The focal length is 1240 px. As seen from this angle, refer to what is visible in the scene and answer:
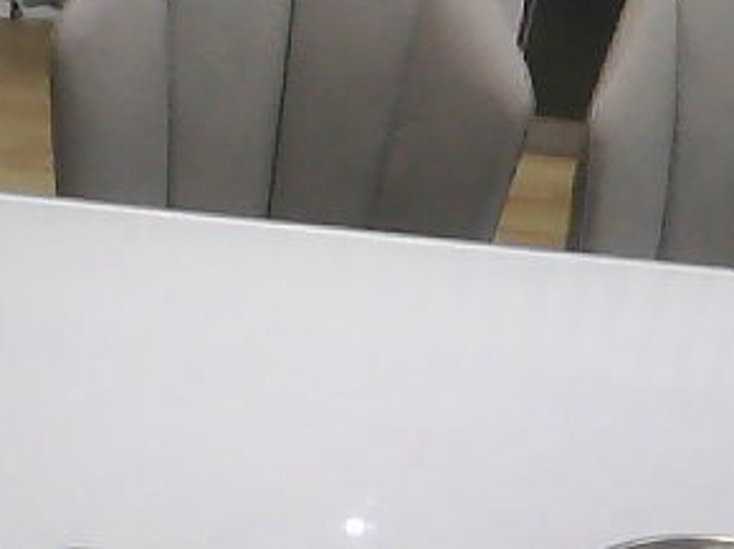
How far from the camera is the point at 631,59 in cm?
123.9

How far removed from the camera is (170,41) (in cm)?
123.4

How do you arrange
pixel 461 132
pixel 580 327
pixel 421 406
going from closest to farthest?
1. pixel 421 406
2. pixel 580 327
3. pixel 461 132

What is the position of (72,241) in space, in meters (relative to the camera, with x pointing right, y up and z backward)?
(-0.192, 0.021, -0.816)

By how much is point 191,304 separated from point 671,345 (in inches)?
12.07

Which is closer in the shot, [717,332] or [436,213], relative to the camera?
[717,332]

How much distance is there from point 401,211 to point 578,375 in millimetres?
564

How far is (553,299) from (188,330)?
0.830 ft

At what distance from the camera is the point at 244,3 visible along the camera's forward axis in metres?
1.259

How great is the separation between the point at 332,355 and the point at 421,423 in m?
0.082

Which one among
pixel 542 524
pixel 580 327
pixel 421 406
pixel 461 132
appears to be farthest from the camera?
pixel 461 132

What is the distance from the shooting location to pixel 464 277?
0.850 meters

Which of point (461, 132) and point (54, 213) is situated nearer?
point (54, 213)

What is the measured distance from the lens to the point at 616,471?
25.81 inches

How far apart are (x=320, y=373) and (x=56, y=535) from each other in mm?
207

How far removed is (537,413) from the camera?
2.302 feet

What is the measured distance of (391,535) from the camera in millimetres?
576

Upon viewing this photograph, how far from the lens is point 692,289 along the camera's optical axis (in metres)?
0.884

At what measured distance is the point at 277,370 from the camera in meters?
0.704

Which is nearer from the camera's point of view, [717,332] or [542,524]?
[542,524]

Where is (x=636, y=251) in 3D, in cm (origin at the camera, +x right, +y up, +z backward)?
(27.8, 2.3, -129.1)

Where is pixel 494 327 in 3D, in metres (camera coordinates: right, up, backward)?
(0.081, -0.034, -0.791)

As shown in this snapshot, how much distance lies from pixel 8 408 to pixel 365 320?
0.234 metres
